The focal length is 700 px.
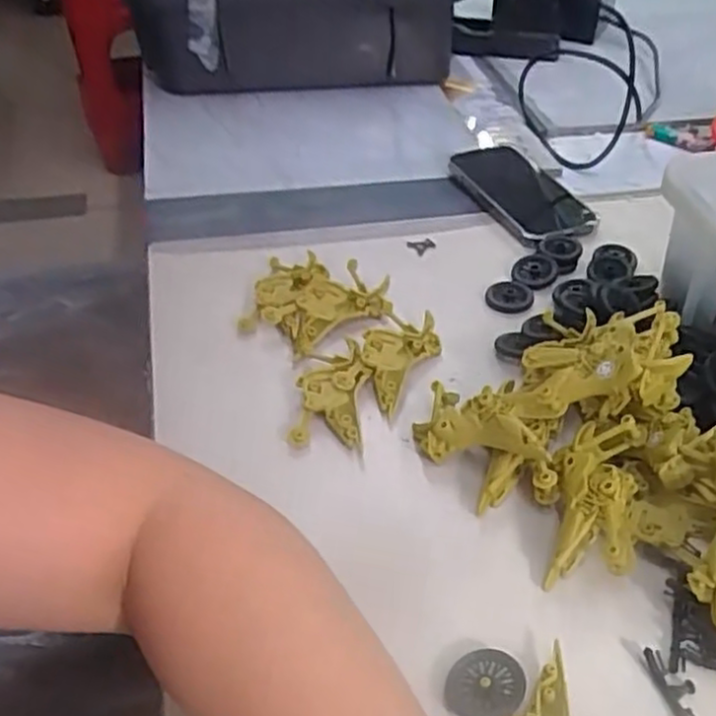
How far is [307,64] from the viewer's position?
908 millimetres

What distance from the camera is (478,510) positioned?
15.66 inches

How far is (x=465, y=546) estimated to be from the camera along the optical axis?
38.4cm

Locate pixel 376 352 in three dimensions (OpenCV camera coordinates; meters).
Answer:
(0.017, 0.001, 0.499)

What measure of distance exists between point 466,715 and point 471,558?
3.86 inches

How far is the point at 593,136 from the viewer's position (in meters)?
0.816

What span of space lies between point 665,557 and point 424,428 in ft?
0.546

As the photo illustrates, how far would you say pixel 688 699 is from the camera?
29.0cm

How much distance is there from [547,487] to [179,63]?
670 mm

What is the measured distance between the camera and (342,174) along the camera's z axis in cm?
74.8

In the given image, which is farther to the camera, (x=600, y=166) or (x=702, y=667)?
(x=600, y=166)

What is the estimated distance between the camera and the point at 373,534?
40.3cm

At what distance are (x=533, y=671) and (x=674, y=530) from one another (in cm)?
11.4

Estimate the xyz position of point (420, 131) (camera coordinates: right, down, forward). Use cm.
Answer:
(7.9, -22.8, 83.5)

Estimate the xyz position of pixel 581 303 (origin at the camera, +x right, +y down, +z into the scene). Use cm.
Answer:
(16.3, -3.7, 50.8)

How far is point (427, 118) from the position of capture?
84.7 centimetres

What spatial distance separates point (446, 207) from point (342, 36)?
0.947 feet

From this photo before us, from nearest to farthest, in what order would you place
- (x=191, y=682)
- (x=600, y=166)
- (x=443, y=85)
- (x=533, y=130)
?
(x=191, y=682), (x=600, y=166), (x=533, y=130), (x=443, y=85)

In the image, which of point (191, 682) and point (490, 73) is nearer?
point (191, 682)

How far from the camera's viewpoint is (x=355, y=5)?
86.5 centimetres

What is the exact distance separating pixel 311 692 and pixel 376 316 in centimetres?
35.7

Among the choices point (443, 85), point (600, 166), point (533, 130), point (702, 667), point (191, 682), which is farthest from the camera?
point (443, 85)

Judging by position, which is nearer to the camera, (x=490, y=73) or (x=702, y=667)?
(x=702, y=667)
